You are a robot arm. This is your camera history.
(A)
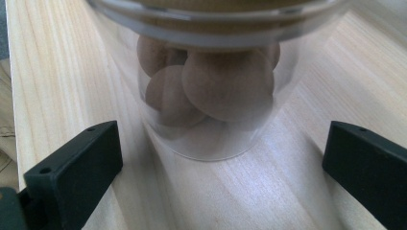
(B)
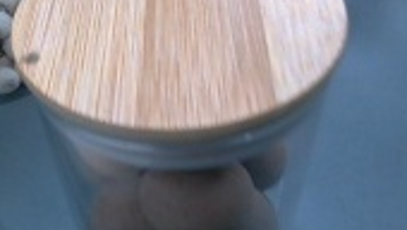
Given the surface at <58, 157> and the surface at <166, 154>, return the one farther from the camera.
surface at <58, 157>

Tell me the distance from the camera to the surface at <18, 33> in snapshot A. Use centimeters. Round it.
18

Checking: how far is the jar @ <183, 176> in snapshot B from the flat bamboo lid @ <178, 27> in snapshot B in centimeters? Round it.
3

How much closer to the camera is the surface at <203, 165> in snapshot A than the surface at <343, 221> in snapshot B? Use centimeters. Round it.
5

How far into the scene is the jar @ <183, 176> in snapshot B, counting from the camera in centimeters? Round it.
10

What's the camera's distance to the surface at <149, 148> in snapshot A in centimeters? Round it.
13

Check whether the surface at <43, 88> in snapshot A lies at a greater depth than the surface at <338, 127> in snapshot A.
yep

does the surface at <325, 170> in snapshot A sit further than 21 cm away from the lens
nope

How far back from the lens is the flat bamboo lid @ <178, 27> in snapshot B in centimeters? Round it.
10

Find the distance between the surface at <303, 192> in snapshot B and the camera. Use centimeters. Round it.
18

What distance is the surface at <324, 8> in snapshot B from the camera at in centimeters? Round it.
11

